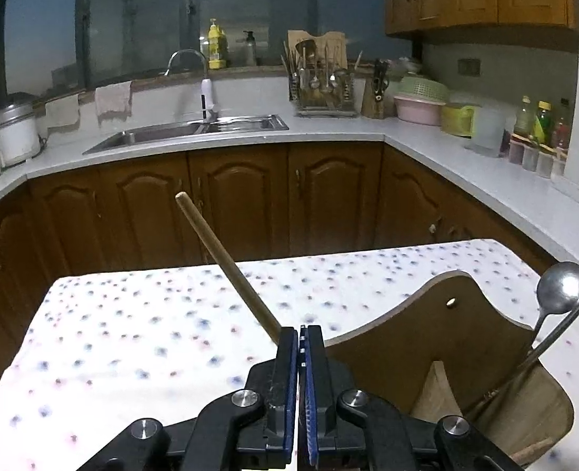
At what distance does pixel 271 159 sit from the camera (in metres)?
1.133

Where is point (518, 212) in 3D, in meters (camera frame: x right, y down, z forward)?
(0.450, -0.052, 0.524)

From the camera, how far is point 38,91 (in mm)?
1390

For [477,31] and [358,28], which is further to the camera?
[358,28]

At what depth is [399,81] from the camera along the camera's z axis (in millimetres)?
1502

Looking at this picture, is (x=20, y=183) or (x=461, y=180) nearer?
(x=461, y=180)

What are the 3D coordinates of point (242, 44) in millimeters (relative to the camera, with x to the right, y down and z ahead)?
(-248, -997, 1476)

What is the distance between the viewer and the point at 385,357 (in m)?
0.150

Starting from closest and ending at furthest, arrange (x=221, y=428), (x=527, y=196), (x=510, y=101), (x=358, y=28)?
(x=221, y=428) < (x=527, y=196) < (x=510, y=101) < (x=358, y=28)

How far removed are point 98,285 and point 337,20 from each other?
1.766 meters

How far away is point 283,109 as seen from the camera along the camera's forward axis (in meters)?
1.545

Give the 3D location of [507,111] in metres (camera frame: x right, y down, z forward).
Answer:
(0.906, -0.536, 1.070)

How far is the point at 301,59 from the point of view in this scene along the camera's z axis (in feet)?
4.257

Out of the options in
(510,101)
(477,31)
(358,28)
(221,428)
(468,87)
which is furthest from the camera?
(358,28)

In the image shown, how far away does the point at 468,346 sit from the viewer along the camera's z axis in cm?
14.9

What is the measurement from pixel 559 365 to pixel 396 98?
1.426 metres

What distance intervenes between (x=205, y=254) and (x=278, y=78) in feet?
3.020

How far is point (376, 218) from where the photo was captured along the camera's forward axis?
51.19 inches

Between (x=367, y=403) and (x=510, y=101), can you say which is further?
(x=510, y=101)

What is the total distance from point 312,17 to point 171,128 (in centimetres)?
97.8

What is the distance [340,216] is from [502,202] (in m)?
0.747

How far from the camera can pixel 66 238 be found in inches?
44.61

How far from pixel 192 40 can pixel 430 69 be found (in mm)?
1335
